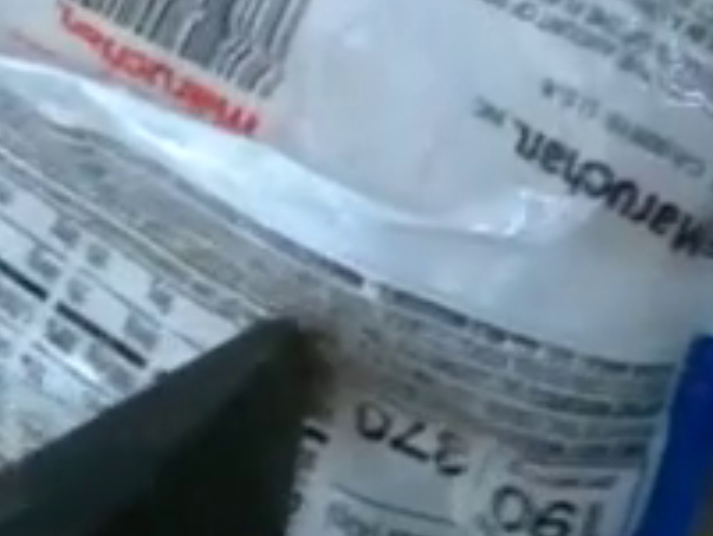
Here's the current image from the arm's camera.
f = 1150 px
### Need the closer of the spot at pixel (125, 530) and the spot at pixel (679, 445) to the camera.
spot at pixel (125, 530)

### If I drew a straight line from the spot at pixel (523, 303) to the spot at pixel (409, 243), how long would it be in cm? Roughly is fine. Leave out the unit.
1

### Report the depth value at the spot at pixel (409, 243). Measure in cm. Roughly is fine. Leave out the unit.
10

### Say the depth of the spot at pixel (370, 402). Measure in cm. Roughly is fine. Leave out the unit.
10

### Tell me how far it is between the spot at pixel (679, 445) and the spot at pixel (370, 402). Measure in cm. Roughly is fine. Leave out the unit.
3

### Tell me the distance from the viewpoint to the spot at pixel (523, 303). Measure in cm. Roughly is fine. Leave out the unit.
9

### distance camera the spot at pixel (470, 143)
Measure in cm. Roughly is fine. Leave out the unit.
10

